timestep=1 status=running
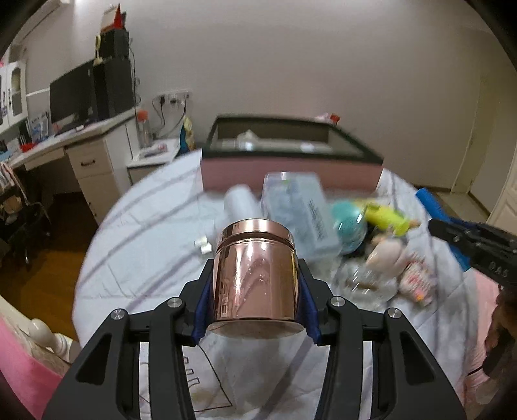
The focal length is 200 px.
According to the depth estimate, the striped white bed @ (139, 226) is twenty centimetres from the camera.
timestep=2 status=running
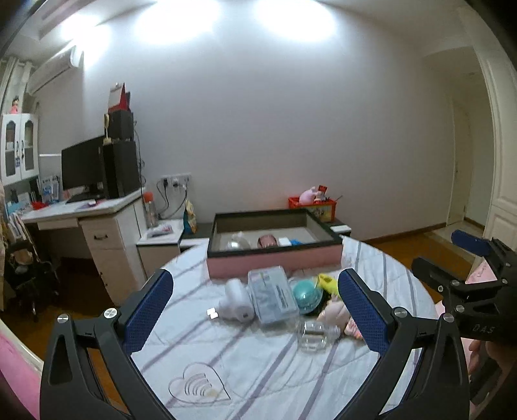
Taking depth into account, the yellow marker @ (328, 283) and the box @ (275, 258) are eleven centimetres apart.
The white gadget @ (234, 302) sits twenty-six centimetres from the camera.
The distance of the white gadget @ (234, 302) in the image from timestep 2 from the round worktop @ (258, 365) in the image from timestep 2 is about ten centimetres.
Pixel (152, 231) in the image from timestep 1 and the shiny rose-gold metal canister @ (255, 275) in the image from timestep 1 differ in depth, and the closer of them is the shiny rose-gold metal canister @ (255, 275) in the image from timestep 1.
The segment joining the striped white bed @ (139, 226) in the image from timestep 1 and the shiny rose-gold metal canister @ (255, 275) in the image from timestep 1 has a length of eighteen centimetres.
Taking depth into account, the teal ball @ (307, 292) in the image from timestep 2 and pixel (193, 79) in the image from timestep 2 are one hundred fifty-two centimetres apart.
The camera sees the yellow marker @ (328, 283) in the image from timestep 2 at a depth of thirty centimetres.
